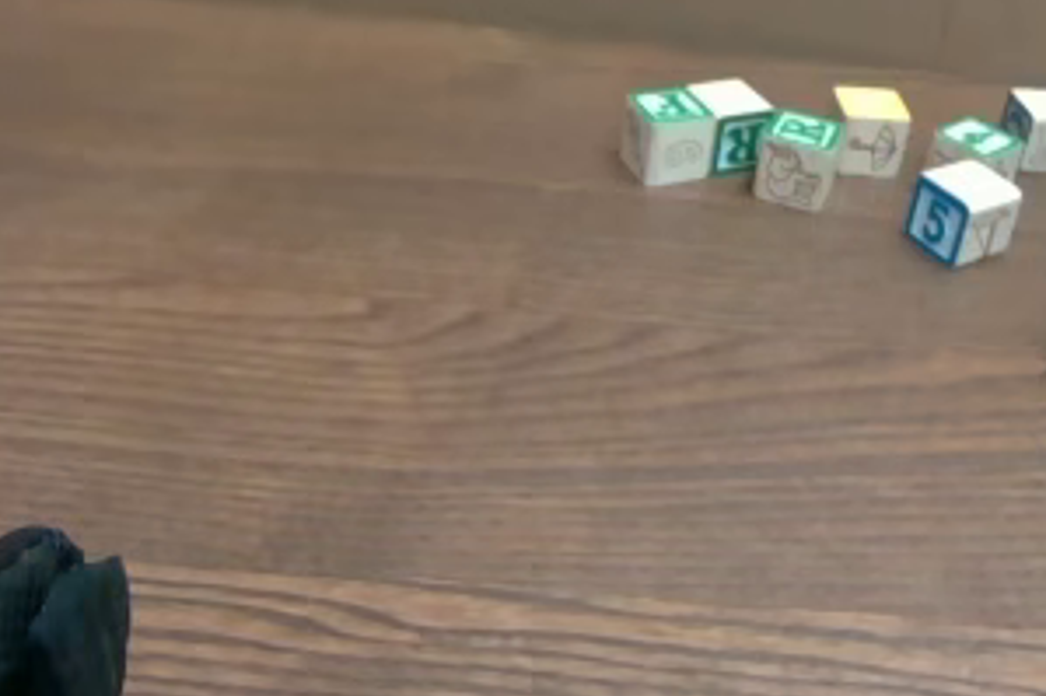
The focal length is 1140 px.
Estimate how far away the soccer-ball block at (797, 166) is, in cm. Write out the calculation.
Physical size ≈ 3.7 cm
Edge pixels: (791, 203), (806, 117)
Size in pixels = √((806 - 791)² + (203 - 117)²) = 87 px
Distance from the camera = focal length · physical size / size in pixels = 1140 · 3.7 / 87 = 48.5 cm
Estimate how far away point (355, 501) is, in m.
0.319
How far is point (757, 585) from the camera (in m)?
0.308
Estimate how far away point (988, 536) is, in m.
0.332
